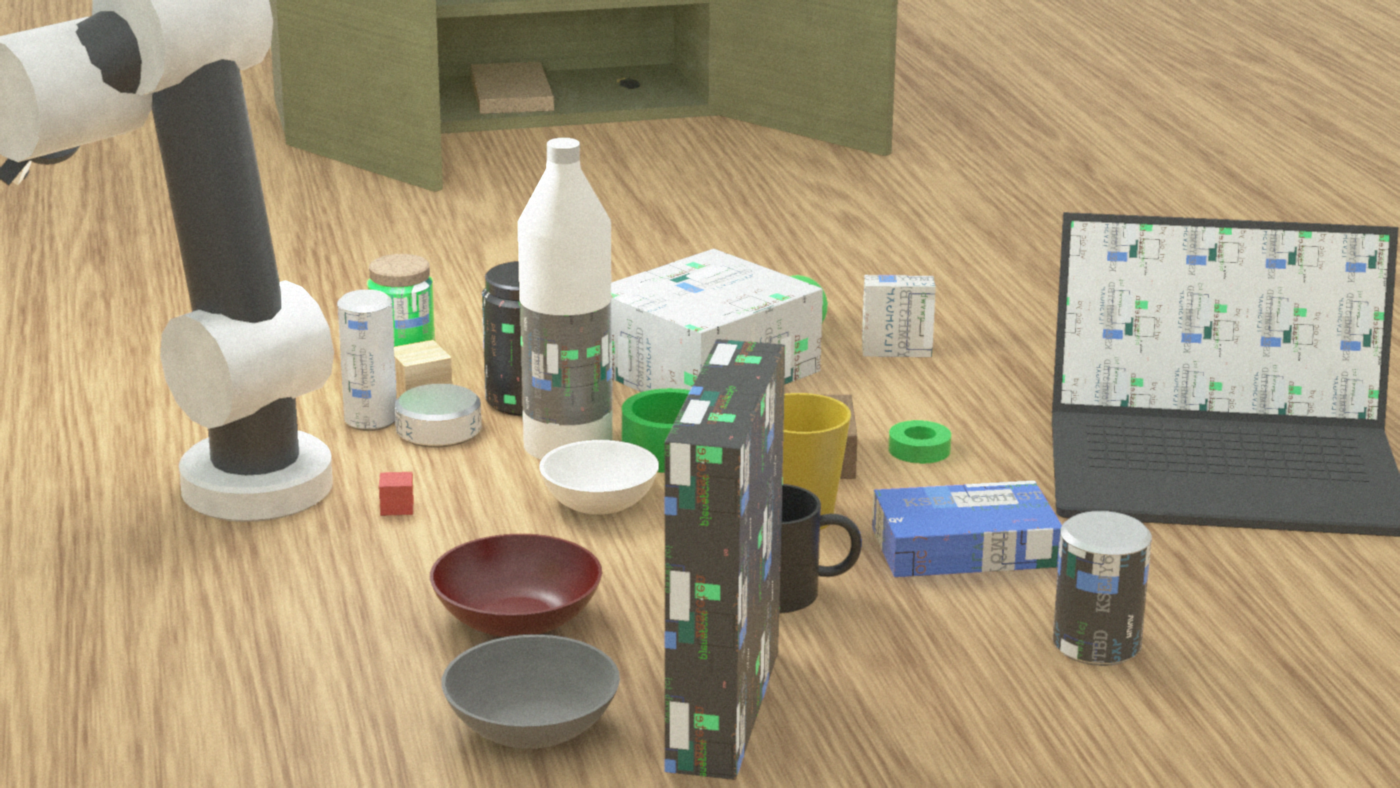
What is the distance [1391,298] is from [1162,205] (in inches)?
26.80

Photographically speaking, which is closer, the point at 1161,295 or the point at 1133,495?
the point at 1133,495

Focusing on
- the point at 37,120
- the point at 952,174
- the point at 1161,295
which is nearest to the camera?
the point at 37,120

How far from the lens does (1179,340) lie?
241.7 cm

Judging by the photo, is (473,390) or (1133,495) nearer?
(1133,495)

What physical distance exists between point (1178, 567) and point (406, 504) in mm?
707

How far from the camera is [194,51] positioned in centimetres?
209.8

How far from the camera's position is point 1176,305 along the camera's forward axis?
241.4 centimetres

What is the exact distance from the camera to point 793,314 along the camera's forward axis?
8.194ft

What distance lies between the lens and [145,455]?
2355mm

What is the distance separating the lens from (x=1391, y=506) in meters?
2.244

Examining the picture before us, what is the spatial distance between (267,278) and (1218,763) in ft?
3.094

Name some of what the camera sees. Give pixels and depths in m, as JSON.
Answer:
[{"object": "box", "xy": [898, 316], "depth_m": 2.574}]

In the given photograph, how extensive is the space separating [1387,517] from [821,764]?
0.676 meters

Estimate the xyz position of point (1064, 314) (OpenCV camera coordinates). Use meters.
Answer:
(0.367, -0.080, 2.427)

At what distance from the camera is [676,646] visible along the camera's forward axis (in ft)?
5.897

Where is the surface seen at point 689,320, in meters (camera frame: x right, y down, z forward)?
(-0.011, -0.074, 2.434)

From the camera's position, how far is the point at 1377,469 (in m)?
2.317
